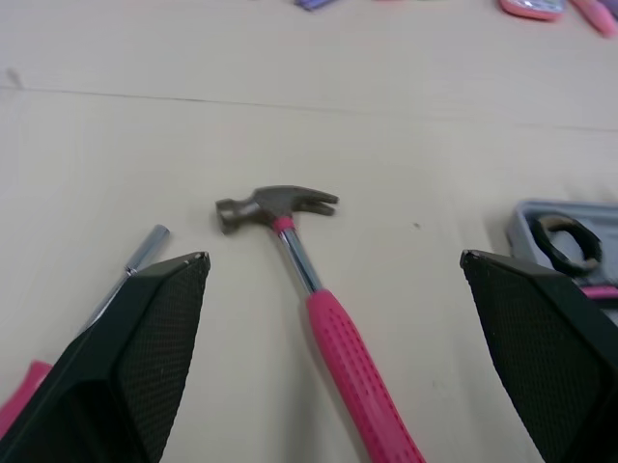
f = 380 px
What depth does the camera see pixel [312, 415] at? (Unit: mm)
171 mm.
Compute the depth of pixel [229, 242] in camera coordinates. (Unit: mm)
223 mm.
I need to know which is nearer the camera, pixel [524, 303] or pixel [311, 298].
Pixel [524, 303].
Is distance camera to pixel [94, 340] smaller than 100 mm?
Yes.
